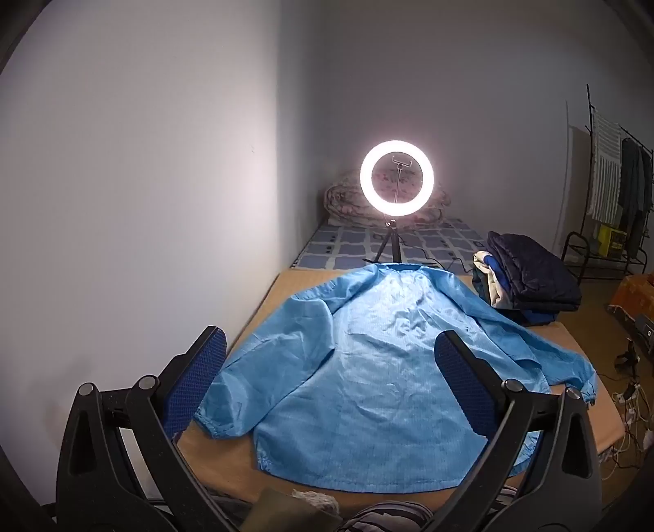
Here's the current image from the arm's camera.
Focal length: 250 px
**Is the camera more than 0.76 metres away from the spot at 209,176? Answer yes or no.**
no

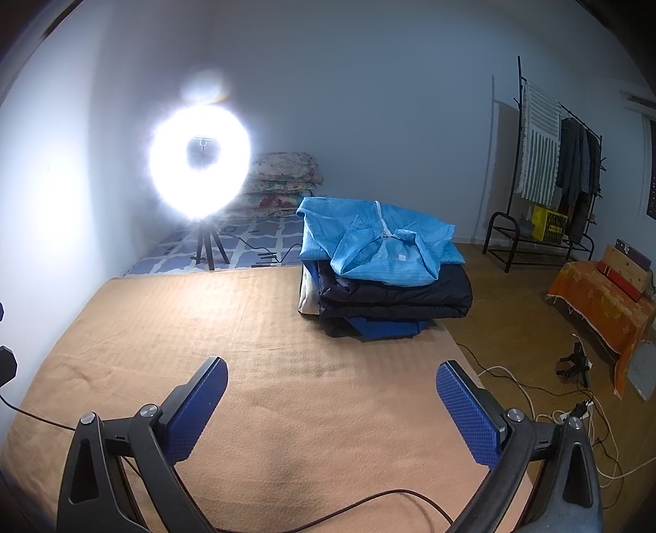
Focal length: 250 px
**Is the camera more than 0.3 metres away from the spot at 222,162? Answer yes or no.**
yes

